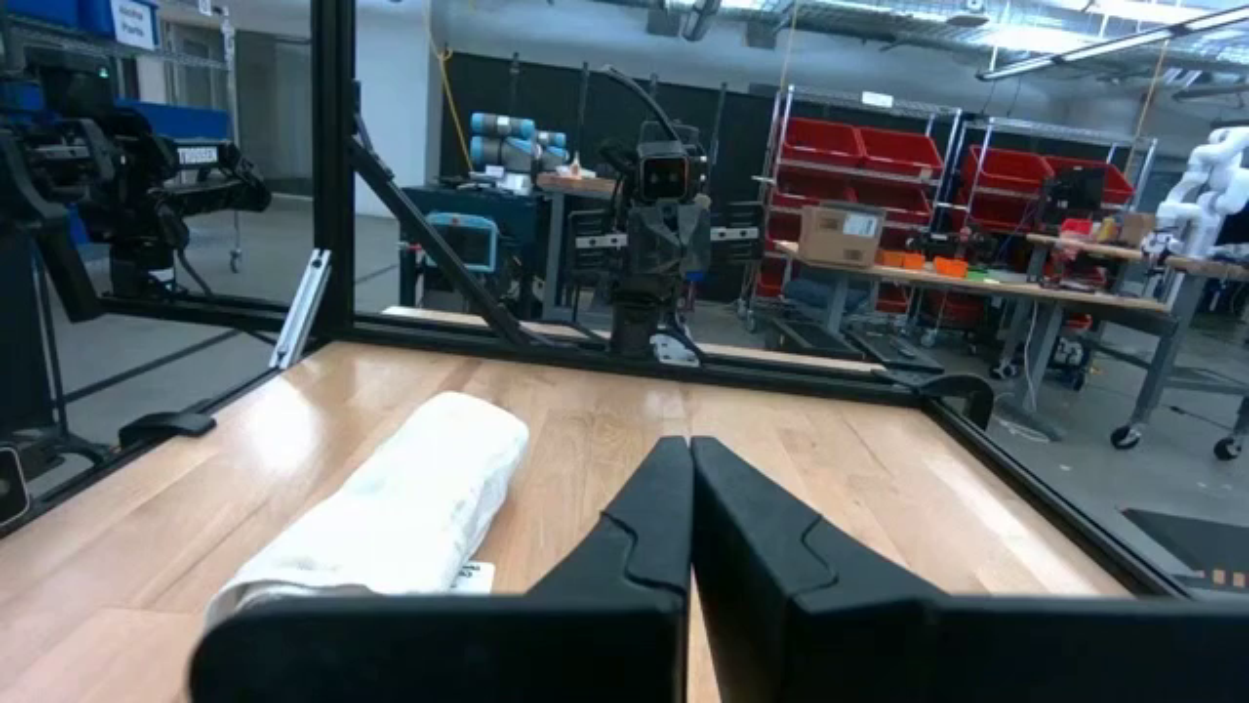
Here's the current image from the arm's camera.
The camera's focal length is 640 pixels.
Is the cardboard box at <844, 225> closer to the image's left edge than to its right edge?
no
Swinging the camera to the left, is the small tag at <873, 98> lost from view earlier or later than the middle of the current shot?
earlier
